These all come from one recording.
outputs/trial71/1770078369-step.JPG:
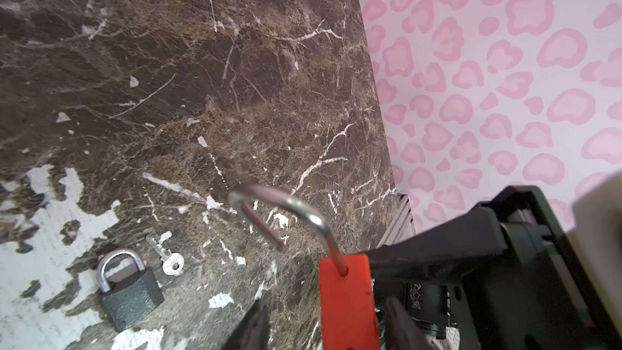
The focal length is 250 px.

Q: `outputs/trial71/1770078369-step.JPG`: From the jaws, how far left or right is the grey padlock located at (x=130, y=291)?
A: It comes to 5.4 inches left.
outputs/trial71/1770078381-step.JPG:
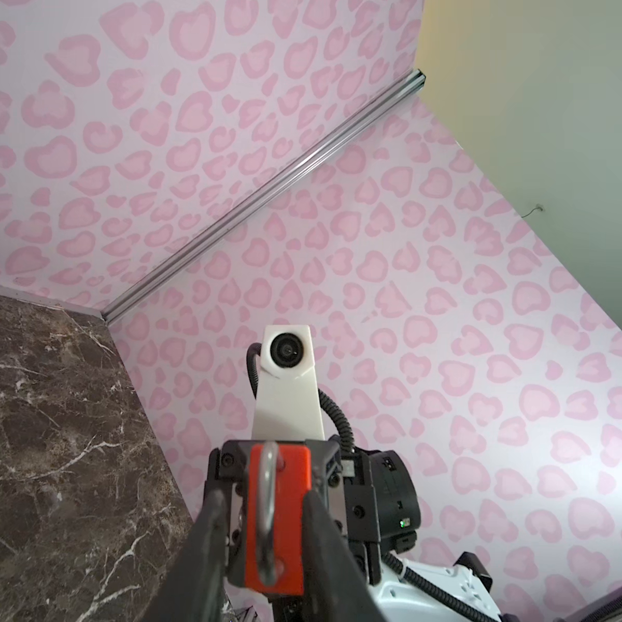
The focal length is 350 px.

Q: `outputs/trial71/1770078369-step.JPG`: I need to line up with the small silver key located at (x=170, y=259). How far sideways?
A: Estimate: 5.0 inches left.
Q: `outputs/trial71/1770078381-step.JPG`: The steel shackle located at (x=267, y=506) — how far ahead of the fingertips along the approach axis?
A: 0.4 inches forward.
